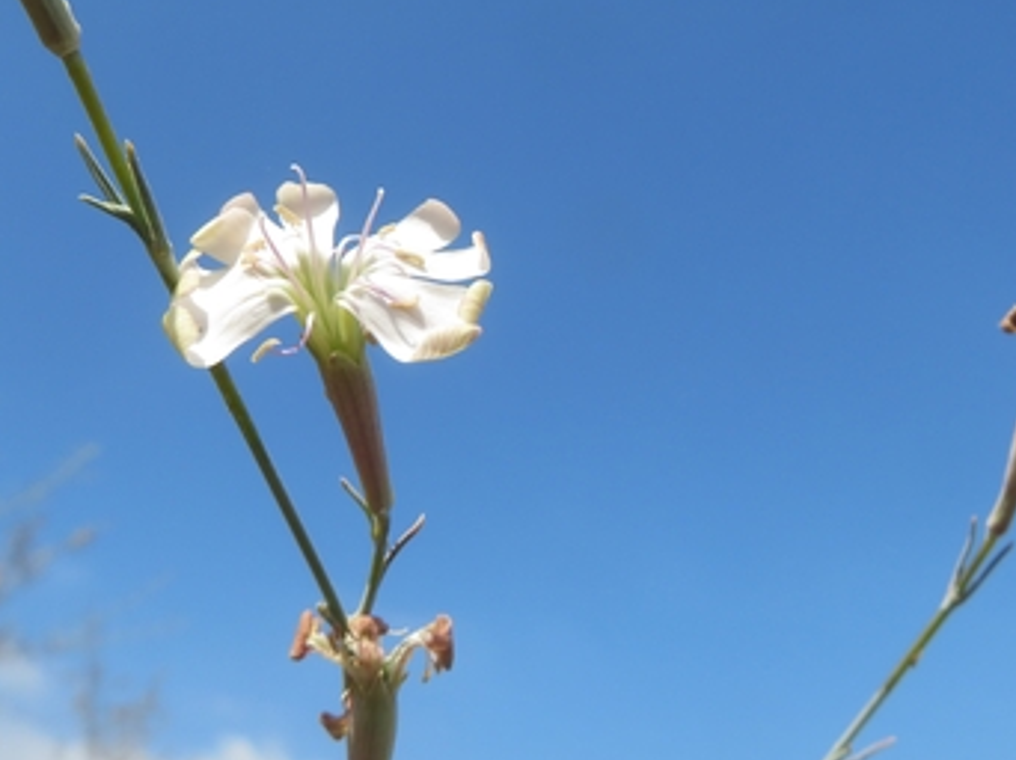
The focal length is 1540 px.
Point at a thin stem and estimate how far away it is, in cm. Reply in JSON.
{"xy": [218, 375], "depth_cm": 9.4}
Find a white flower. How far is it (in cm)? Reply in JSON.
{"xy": [328, 280], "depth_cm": 11.1}
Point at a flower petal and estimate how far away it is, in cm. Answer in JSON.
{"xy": [420, 319], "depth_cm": 10.7}
